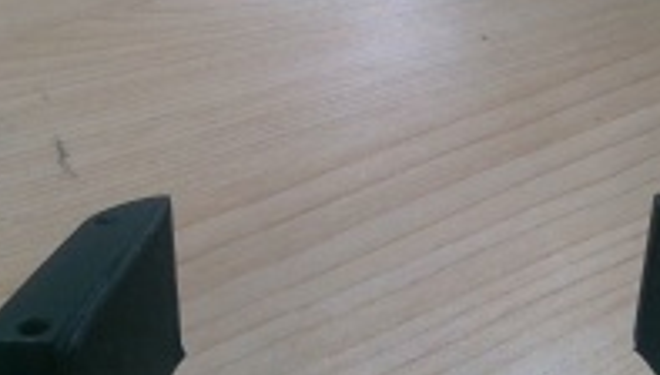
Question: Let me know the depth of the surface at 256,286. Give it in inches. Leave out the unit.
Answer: 7.3

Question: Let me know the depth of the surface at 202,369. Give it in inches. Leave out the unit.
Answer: 6.7

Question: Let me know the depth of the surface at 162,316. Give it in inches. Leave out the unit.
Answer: 3.7

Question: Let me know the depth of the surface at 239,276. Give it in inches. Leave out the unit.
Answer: 7.4

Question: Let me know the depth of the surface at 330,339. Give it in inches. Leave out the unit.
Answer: 7.0

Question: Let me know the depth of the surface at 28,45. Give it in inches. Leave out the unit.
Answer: 9.7

